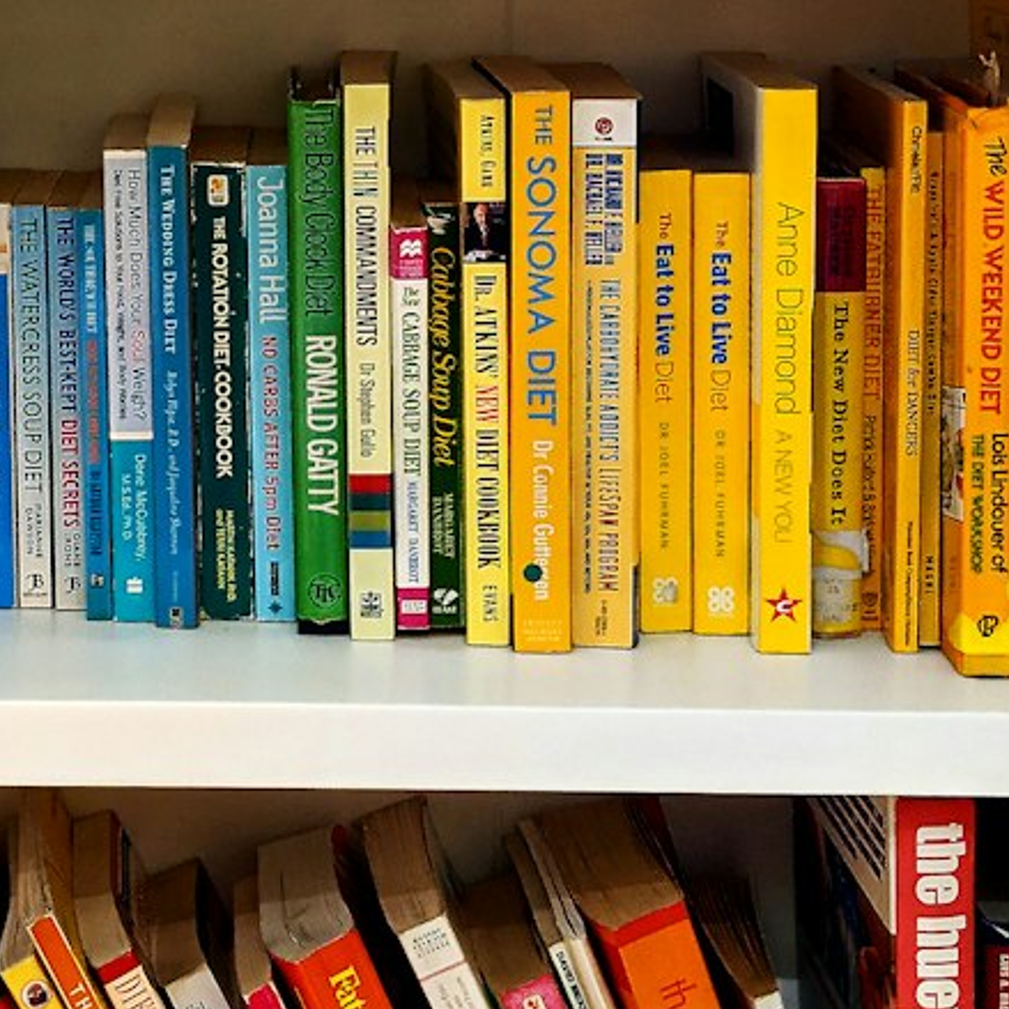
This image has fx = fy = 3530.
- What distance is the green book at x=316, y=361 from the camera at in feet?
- 4.2 ft
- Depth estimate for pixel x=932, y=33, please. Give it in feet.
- 4.7 ft
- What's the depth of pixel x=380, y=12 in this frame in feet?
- 4.7 ft
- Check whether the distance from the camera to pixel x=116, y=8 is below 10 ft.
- Yes
